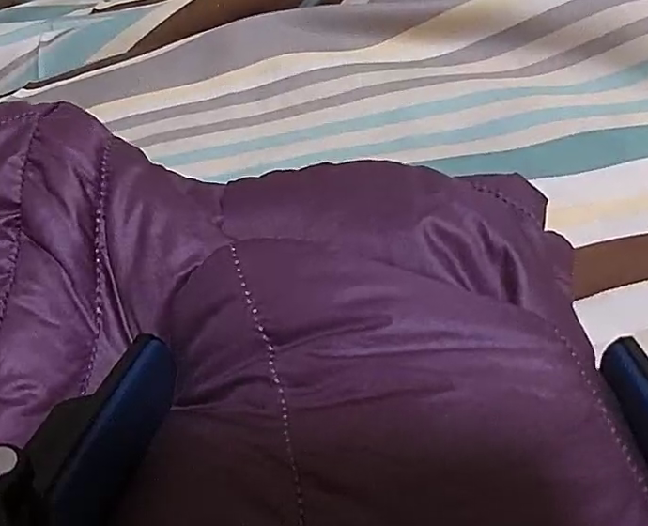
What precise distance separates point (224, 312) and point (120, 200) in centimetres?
4.4

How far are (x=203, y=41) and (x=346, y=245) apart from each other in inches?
8.54

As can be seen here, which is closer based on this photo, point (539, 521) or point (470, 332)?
point (539, 521)

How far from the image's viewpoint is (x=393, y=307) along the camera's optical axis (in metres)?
0.10

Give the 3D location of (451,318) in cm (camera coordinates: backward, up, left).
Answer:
(-9.8, -1.0, -2.2)

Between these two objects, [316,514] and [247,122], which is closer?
[316,514]

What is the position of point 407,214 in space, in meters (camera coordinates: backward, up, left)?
(-0.118, 0.010, -0.017)

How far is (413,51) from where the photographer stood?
24.1 centimetres

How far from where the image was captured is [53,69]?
0.37m

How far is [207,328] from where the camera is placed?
0.11 m

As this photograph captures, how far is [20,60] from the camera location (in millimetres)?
395

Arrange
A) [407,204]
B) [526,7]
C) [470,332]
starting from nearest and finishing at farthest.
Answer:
1. [470,332]
2. [407,204]
3. [526,7]

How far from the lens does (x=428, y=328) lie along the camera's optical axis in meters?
0.10

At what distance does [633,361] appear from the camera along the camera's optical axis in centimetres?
9.4

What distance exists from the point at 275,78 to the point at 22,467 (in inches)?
8.35

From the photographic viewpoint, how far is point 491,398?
8.7 centimetres

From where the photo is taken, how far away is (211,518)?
0.08 metres

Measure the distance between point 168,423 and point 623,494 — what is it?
0.08m

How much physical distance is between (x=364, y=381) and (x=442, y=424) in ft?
0.05

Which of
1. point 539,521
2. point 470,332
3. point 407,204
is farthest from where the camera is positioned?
point 407,204

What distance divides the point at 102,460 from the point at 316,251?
0.06m

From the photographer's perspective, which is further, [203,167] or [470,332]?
[203,167]

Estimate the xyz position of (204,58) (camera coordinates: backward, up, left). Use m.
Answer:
(-0.277, 0.101, 0.062)
